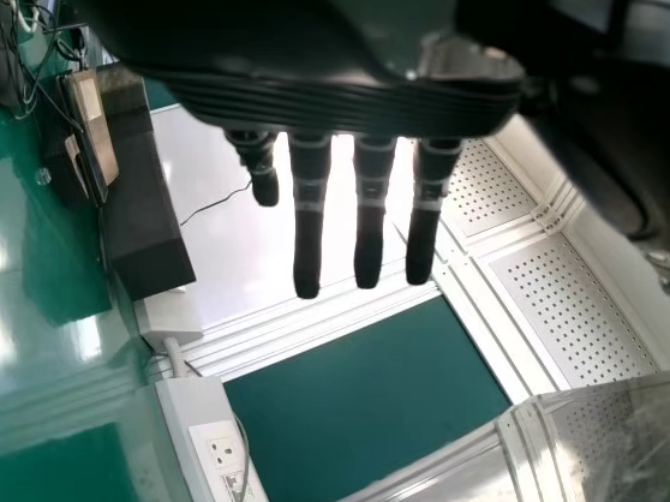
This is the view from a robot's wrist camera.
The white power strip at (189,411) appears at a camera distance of 0.632 metres.
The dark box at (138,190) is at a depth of 0.615 metres.
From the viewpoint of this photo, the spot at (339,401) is 0.741 metres away.
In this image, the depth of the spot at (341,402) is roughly 0.740 metres.
